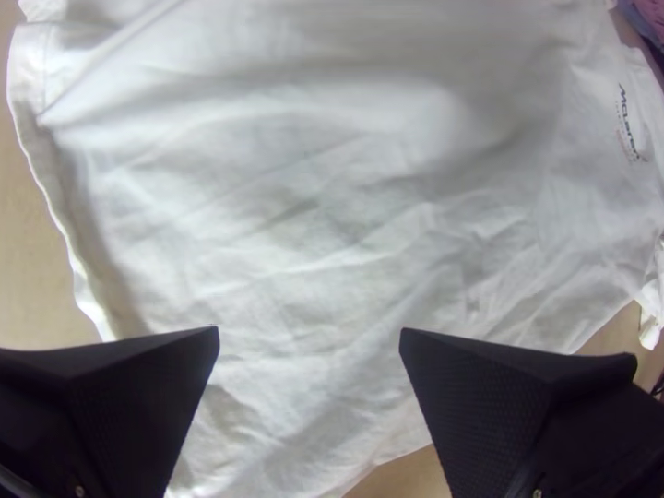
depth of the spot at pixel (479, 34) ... 165 mm
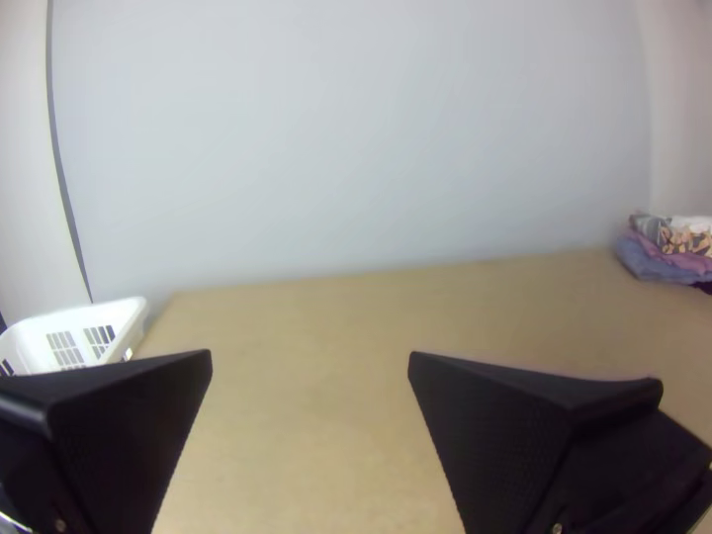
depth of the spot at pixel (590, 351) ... 348 mm
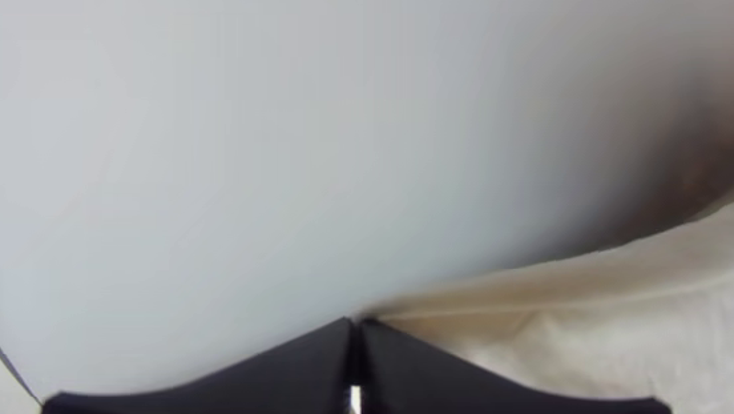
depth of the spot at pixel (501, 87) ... 580 mm
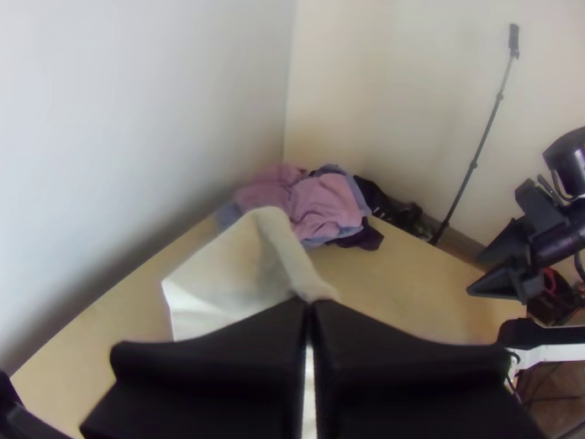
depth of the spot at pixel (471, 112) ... 1328 mm
